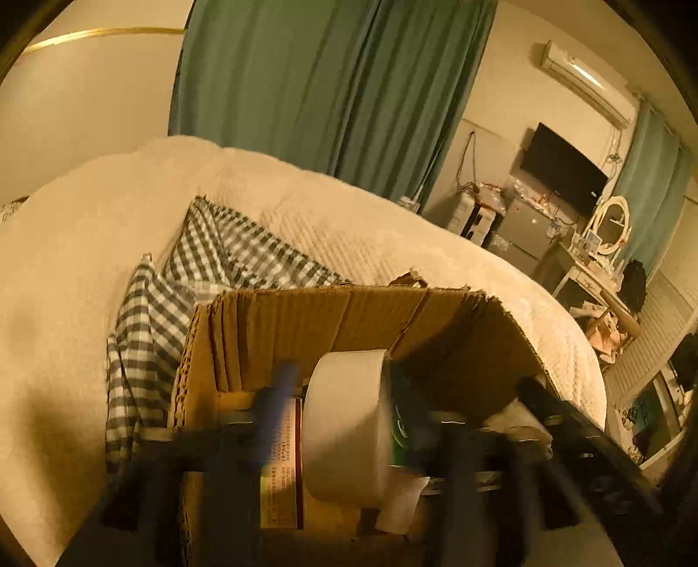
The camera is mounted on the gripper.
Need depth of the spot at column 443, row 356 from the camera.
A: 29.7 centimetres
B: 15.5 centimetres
A
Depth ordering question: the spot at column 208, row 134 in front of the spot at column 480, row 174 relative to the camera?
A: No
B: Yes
B
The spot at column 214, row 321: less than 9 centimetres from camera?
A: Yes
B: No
B
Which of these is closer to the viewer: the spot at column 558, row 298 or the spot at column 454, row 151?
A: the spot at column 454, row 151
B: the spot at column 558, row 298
B
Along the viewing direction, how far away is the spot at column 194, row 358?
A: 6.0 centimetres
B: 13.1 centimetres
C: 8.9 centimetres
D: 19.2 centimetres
B
